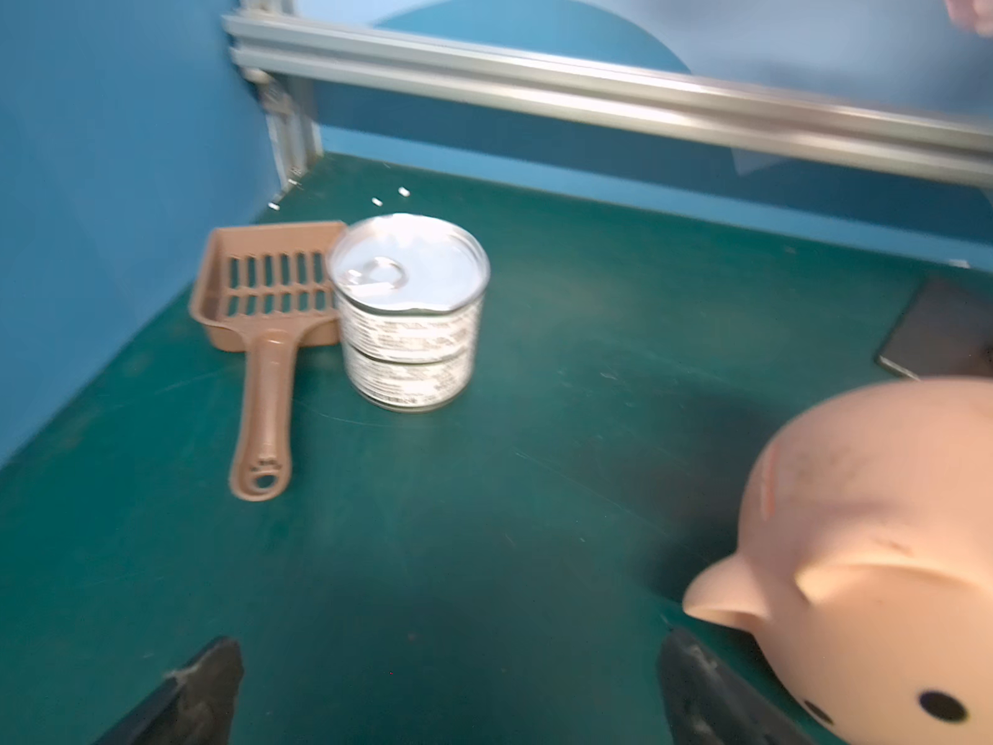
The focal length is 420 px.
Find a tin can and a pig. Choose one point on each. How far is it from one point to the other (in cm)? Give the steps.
Tin can: pixel (409, 267), depth ≈ 19.2 cm
Pig: pixel (880, 580), depth ≈ 10.4 cm
Offset in the image plane ≈ 15.8 cm
Depth offset = 19.2 - 10.4 = 8.8 cm
Distance = sqrt(offset in the image plane^2 + depth offset^2) = sqrt(15.8^2 + 8.8^2) = 18.1 cm
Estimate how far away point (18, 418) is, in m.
0.22
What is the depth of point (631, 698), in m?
0.14
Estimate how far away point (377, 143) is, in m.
0.39
